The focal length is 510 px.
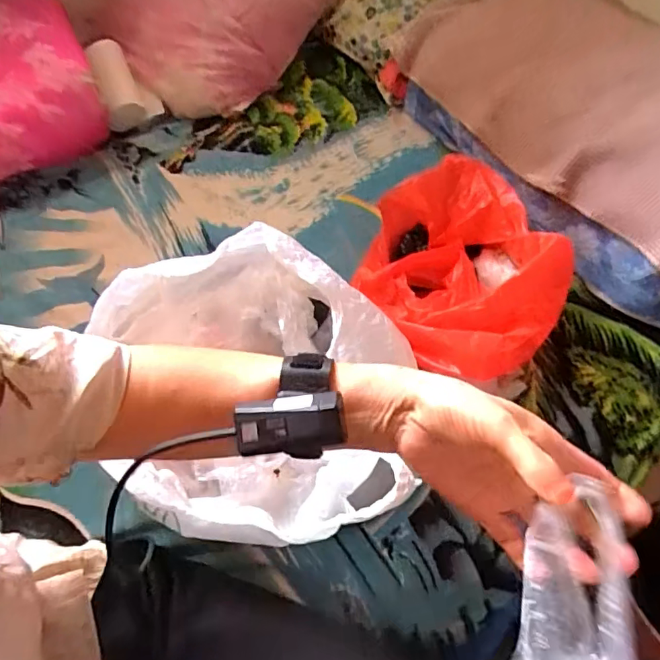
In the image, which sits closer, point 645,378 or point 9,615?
point 9,615

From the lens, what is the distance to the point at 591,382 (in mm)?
637

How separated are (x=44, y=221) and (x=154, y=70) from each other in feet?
1.13

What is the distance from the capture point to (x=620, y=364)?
643 millimetres

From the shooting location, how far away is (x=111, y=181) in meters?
0.81

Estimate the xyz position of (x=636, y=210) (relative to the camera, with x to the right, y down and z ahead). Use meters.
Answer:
(0.402, -0.158, 0.670)

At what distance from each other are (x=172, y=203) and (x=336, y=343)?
473 millimetres

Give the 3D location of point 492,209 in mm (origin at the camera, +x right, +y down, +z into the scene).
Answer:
(209, -155, 657)

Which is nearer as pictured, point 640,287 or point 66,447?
point 66,447

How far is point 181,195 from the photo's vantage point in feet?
2.70

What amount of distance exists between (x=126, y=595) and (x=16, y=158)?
71.3 cm

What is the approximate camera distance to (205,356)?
37.6 centimetres

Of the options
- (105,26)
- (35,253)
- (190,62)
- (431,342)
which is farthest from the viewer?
(105,26)

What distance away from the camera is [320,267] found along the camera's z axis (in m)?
0.50

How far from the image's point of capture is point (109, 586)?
43.5cm

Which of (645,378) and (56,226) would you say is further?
(56,226)

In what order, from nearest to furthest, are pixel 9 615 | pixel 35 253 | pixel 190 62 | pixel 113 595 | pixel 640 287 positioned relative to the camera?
pixel 9 615 < pixel 113 595 < pixel 640 287 < pixel 35 253 < pixel 190 62

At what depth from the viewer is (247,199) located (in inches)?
32.08

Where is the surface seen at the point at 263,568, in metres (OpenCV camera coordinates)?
(-0.070, 0.252, 0.540)

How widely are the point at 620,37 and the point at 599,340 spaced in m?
0.46

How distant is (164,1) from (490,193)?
63.3cm

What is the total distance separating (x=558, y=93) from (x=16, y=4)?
844 millimetres

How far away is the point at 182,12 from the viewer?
841 mm
